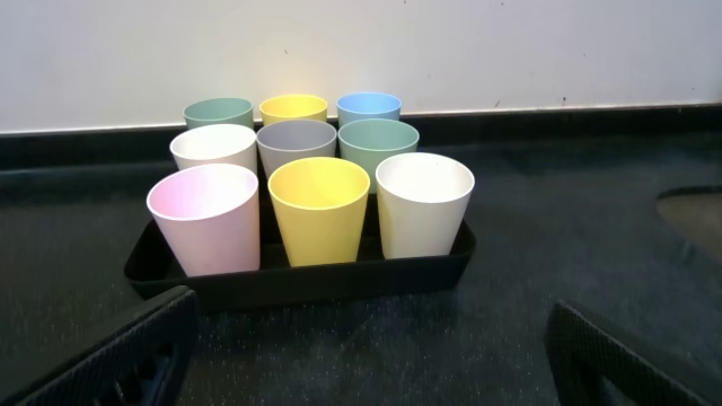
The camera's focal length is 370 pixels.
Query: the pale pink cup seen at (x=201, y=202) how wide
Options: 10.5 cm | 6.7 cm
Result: 6.7 cm
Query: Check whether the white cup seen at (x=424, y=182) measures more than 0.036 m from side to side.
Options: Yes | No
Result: Yes
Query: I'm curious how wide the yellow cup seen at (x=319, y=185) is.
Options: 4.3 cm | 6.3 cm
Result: 6.3 cm
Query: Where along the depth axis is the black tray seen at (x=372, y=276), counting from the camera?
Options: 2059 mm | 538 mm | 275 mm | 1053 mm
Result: 275 mm
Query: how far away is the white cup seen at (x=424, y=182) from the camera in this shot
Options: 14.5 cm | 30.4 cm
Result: 30.4 cm
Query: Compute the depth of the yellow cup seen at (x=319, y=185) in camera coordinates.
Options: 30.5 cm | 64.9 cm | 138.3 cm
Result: 30.5 cm
